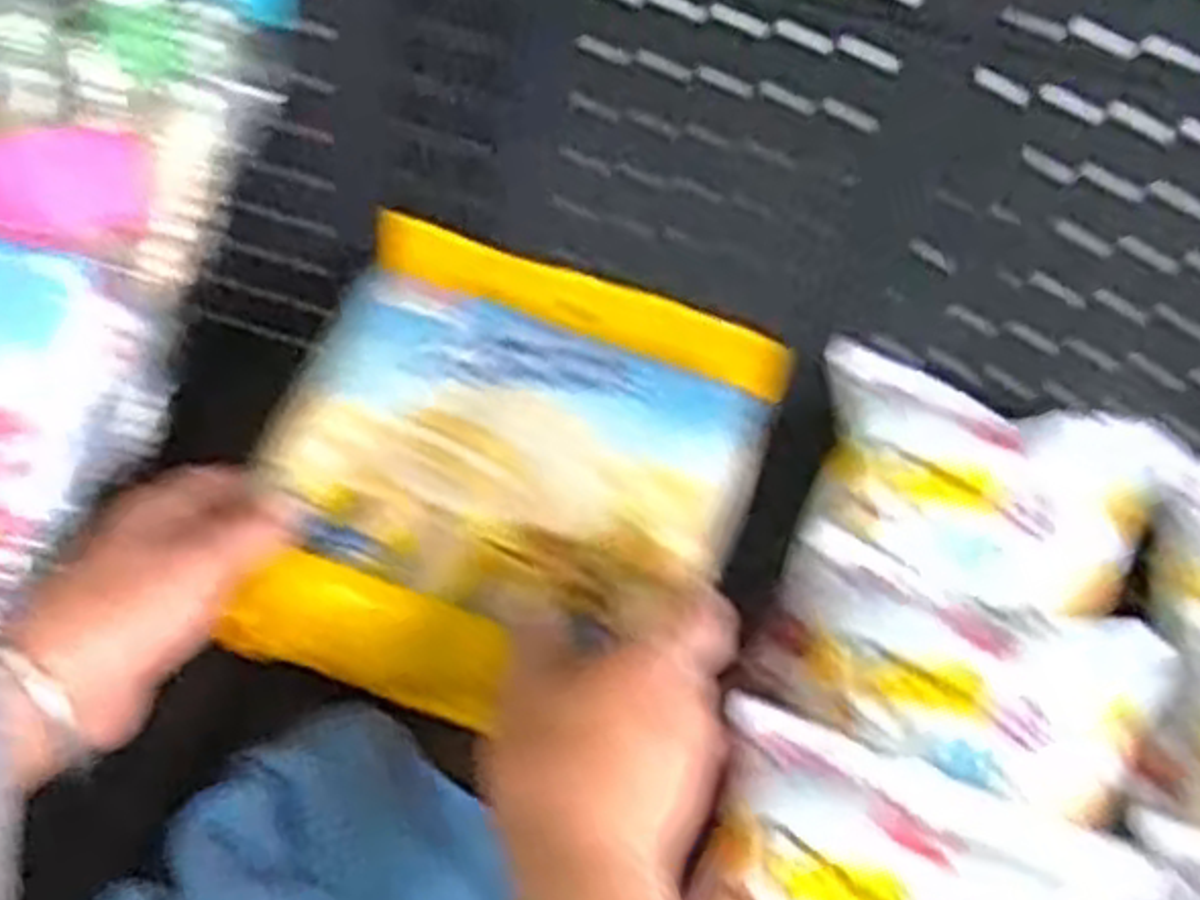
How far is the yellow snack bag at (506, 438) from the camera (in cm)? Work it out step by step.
Edge pixels: (271, 420), (719, 567)
Actual size: about 20.5 cm
Size in the image = sqrt((719 - 271)^2 + (567 - 420)^2) = 472 px
Focal length: about 1350 px
Depth = focal length * actual size / size in the image = 1350 * 20.5 / 472 = 58.6 cm
